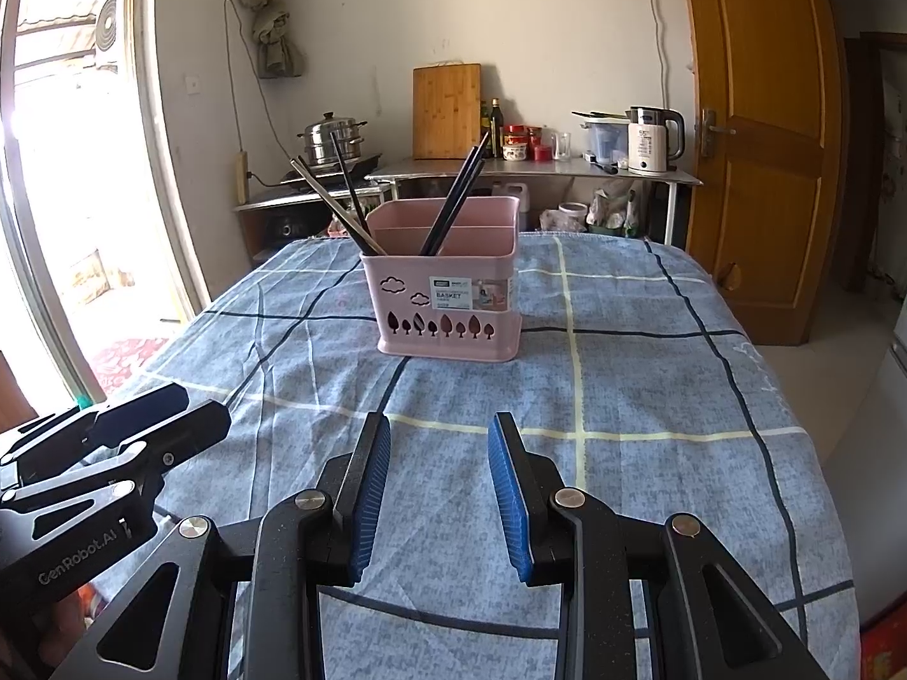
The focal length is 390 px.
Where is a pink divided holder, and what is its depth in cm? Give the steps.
Pixel: (447, 305)
Edge pixels: (368, 282), (514, 278)
Span in pixels = √((514 − 368)² + (282 − 278)²) = 146 px
True span ≈ 14.1 cm
Distance from the camera = focal length × true span ÷ span in pixels = 390 × 14.1 ÷ 146 = 37.7 cm
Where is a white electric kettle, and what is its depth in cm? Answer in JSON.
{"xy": [648, 124], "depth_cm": 102.5}
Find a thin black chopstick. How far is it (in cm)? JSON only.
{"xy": [478, 165], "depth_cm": 26.2}
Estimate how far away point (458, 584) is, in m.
0.196
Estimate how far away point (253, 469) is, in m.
0.283
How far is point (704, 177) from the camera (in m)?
1.123
